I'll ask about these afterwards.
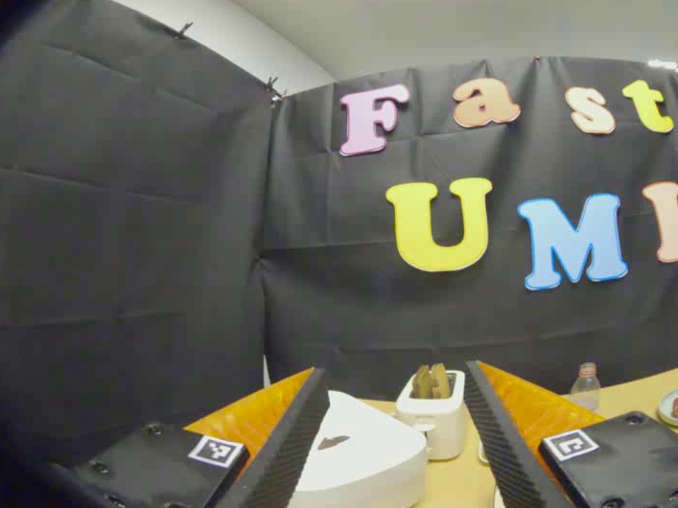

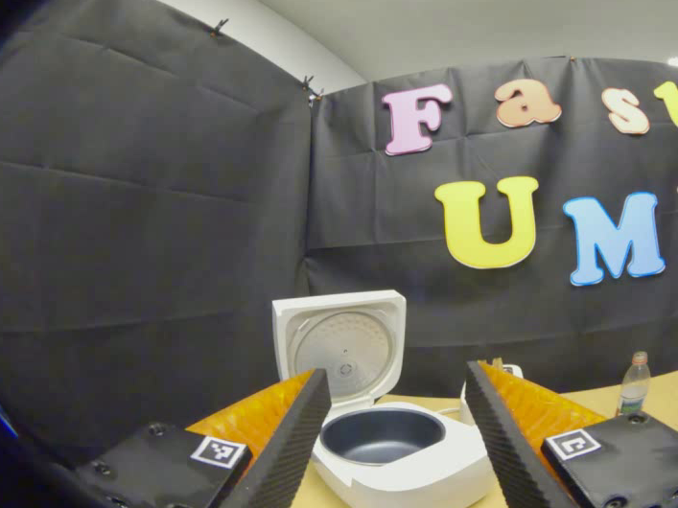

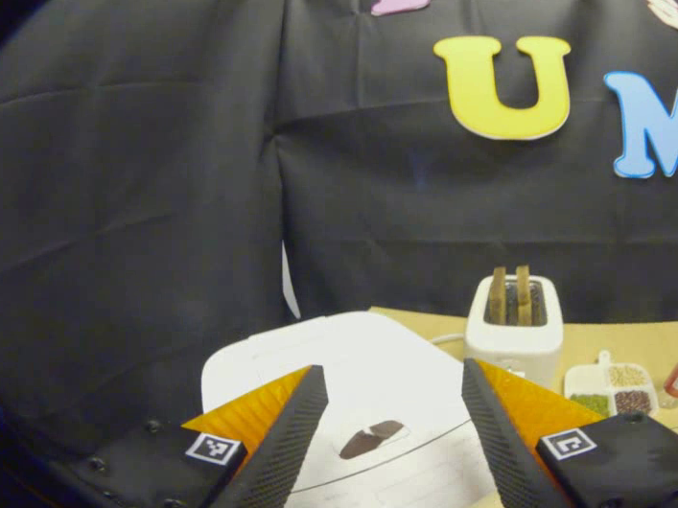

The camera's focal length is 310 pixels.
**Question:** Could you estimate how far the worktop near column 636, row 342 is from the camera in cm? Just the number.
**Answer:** 37.6

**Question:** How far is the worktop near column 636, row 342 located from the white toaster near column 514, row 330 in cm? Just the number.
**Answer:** 40.3

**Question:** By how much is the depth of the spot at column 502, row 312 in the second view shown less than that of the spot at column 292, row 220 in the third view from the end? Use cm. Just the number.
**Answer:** 29.8

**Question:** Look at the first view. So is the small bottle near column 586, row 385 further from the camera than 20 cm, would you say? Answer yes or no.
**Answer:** yes

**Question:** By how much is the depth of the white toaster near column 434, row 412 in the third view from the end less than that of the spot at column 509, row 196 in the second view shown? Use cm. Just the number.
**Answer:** 38.7

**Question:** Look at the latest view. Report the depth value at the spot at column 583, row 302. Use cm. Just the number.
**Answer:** 58.7

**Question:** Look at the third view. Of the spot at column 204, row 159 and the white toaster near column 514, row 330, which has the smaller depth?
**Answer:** white toaster near column 514, row 330

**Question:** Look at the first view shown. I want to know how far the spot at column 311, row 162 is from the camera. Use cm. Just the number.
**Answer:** 115.1

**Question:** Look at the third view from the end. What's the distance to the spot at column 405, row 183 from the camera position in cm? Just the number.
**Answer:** 97.4

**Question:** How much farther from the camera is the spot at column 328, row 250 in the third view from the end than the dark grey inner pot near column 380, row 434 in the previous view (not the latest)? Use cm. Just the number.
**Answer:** 56.3

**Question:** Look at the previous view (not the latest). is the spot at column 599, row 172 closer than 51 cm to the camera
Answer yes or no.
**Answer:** no

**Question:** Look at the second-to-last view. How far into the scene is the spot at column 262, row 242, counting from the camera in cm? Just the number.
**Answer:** 106.1

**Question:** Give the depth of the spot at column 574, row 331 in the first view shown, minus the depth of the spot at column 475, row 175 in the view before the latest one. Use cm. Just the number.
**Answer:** -21.8

